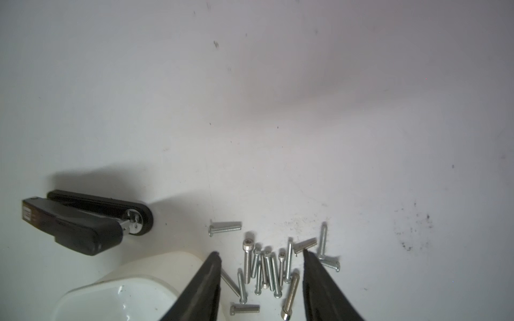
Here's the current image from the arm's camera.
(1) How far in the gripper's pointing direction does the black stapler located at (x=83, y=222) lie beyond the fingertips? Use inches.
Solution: 3 inches.
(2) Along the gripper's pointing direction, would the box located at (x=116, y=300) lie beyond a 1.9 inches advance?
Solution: Yep.
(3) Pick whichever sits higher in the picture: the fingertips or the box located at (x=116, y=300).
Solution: The fingertips.
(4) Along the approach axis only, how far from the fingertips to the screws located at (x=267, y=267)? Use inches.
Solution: 3 inches.
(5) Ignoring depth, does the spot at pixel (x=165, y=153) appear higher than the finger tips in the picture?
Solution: Yep.
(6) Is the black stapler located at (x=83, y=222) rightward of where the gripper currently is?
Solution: Nope.
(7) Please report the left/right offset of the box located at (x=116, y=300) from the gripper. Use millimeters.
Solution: 186 millimeters left.
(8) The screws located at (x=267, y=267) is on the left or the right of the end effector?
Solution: Right.
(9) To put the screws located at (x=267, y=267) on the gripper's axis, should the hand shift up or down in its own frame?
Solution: Down.
